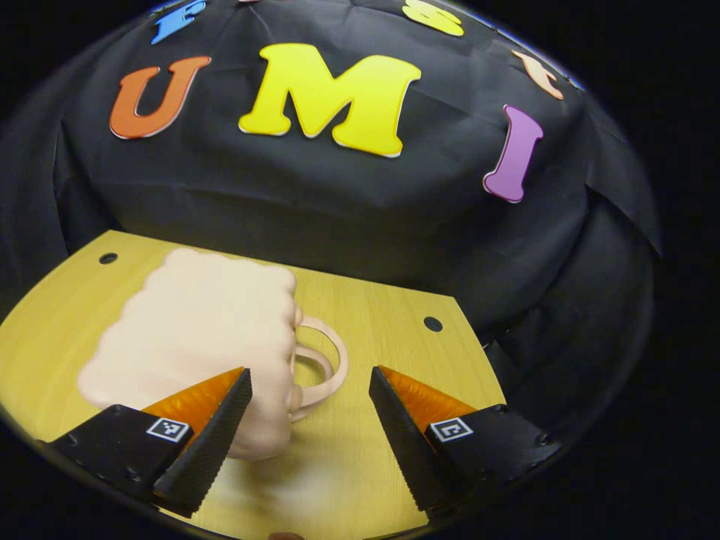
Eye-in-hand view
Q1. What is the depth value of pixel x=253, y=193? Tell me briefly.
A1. From the lens, pixel x=253, y=193 is about 459 mm away.

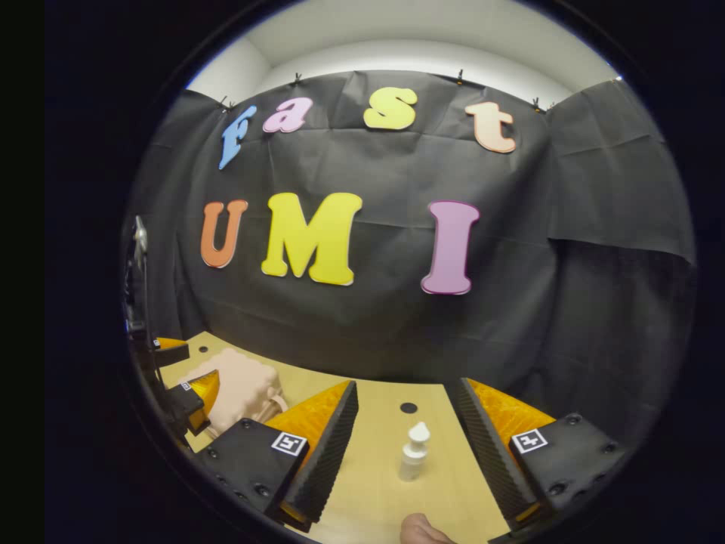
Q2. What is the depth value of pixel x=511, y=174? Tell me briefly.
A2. From the lens, pixel x=511, y=174 is about 623 mm away.

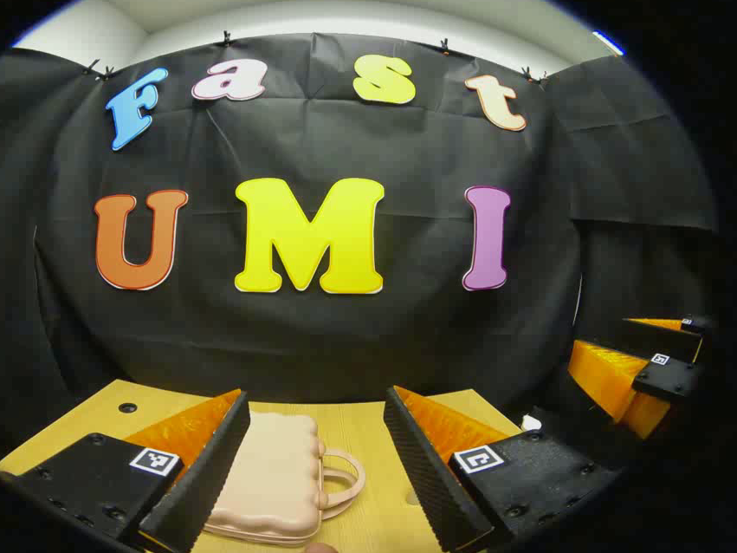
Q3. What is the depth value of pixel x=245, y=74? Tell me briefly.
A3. From the lens, pixel x=245, y=74 is about 521 mm away.

